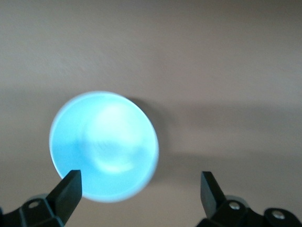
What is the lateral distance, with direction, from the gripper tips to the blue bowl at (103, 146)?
It's 5.6 centimeters to the left.

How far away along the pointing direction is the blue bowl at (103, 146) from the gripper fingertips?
9.5 centimeters.

